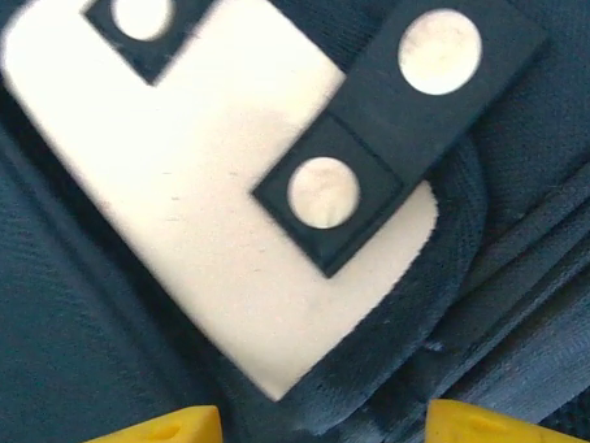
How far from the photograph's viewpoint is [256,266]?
0.106 m

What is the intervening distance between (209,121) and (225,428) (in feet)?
0.221

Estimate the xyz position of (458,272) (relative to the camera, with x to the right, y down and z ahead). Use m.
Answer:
(0.030, 0.009, 0.091)

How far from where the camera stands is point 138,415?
114 millimetres

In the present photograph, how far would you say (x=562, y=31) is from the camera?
84 millimetres

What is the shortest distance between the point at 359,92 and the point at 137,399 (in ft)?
0.270

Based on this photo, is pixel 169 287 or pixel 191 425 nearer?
pixel 191 425

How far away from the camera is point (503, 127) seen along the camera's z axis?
0.089 m

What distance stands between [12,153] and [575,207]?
0.125 meters

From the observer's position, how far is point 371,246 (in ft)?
0.319

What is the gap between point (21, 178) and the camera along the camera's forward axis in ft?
0.412

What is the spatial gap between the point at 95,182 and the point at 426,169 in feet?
0.245

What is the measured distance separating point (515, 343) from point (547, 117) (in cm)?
4.1

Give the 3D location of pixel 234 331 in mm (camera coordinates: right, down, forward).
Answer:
(-13, 24, 109)

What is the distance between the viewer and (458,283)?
91 mm

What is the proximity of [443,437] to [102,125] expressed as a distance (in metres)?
0.096

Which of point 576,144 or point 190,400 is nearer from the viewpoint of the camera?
point 576,144

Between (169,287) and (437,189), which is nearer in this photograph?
(437,189)

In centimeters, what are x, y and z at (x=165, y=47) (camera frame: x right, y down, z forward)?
(-2.7, -3.7, 11.0)

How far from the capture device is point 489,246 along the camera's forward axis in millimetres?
91

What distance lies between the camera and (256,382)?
0.110m
